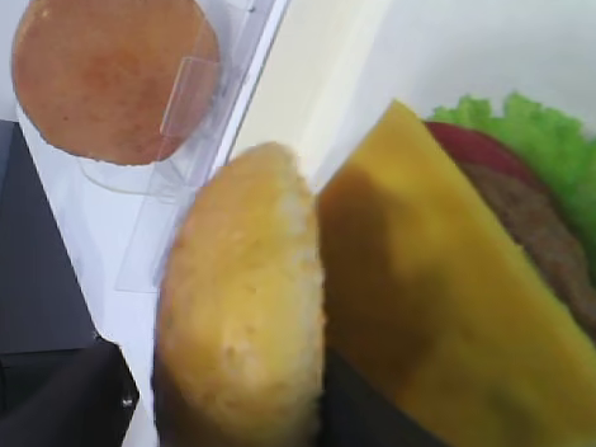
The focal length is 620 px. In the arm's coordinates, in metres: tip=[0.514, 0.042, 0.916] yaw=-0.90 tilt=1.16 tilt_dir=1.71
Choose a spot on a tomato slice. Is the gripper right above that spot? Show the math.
Tomato slice: at (476, 147)
Where the gripper would land: (216, 375)
Gap right in the picture ≈ 0.014 m
Gap up in the picture ≈ 0.050 m
Picture right, in the arm's axes = (cos(yaw), sin(yaw)) = (cos(-0.90), sin(-0.90)) = (0.622, -0.783)
Picture up, in the arm's axes = (-sin(yaw), cos(yaw)) = (0.783, 0.622)
Move = gap right * picture right + gap up * picture up = 0.014 * (0.622, -0.783) + 0.050 * (0.783, 0.622) = (0.048, 0.020) m
Goal = tip + move = (0.514, 0.042) + (0.048, 0.020) = (0.562, 0.062) m
Distance to move = sqrt(0.048^2 + 0.020^2) = 0.052 m
Lined up (within 0.02 m)? 0.052 >= 0.02, so no
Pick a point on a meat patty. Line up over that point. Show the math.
Meat patty: at (552, 249)
Where the gripper would land: (216, 375)
Gap right in the picture ≈ 0.033 m
Gap up in the picture ≈ 0.024 m
Picture right, in the arm's axes = (cos(yaw), sin(yaw)) = (cos(-0.90), sin(-0.90)) = (0.622, -0.783)
Picture up, in the arm's axes = (-sin(yaw), cos(yaw)) = (0.783, 0.622)
Move = gap right * picture right + gap up * picture up = 0.033 * (0.622, -0.783) + 0.024 * (0.783, 0.622) = (0.039, -0.011) m
Goal = tip + move = (0.514, 0.042) + (0.039, -0.011) = (0.553, 0.031) m
Distance to move = sqrt(0.039^2 + (-0.011)^2) = 0.041 m
Lined up already (within 0.02 m)? 0.041 >= 0.02, so no
